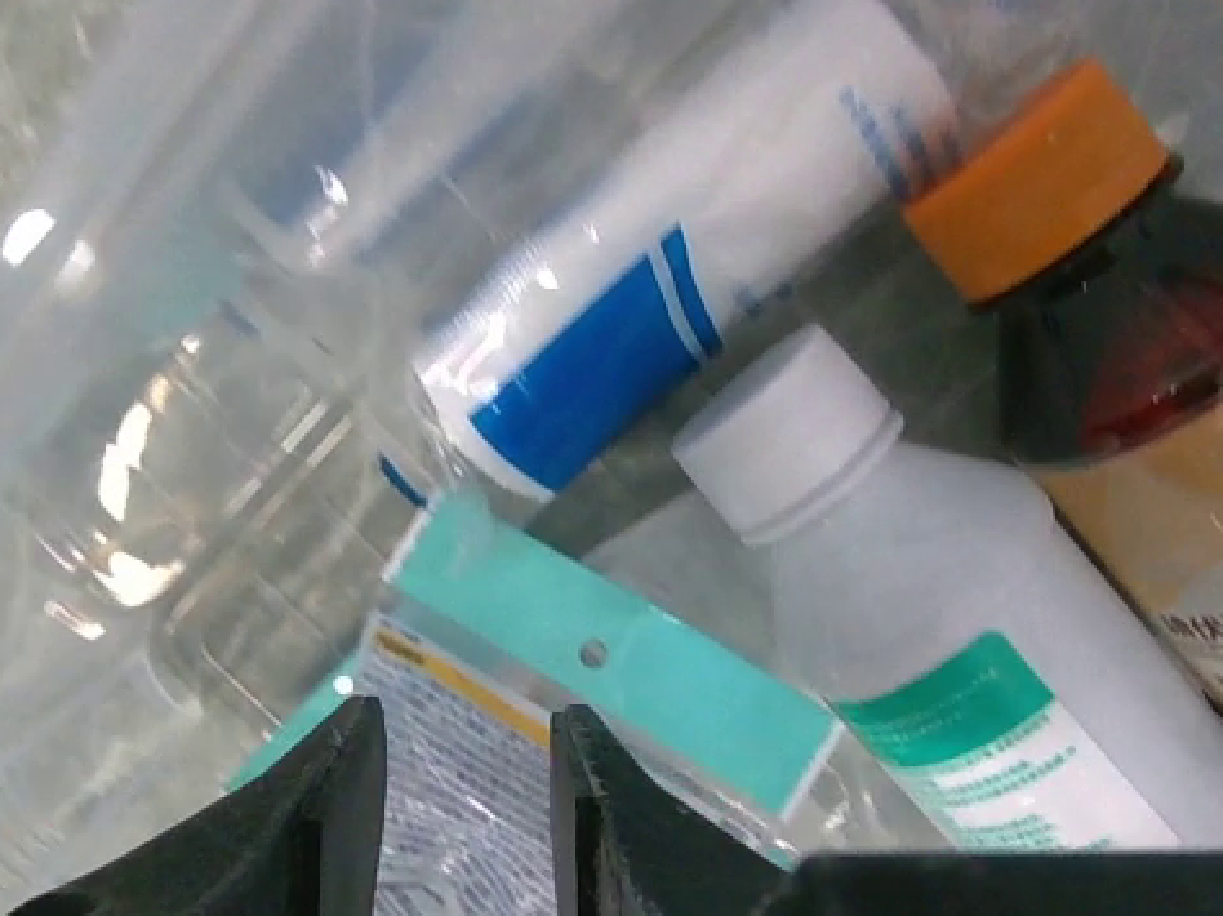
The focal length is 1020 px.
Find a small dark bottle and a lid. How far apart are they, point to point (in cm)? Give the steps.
Small dark bottle: pixel (1154, 305), depth ≈ 13.1 cm
Lid: pixel (1064, 169), depth ≈ 13.1 cm
Difference in the image plane ≈ 2.1 cm
Depth difference = 13.1 - 13.1 = 0.0 cm
Straight-line distance = √(difference in the image plane² + depth difference²) = √(2.1² + 0.0²) = 2.1 cm
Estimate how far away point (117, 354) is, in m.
0.198
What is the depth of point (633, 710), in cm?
17.1
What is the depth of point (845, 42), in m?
0.135
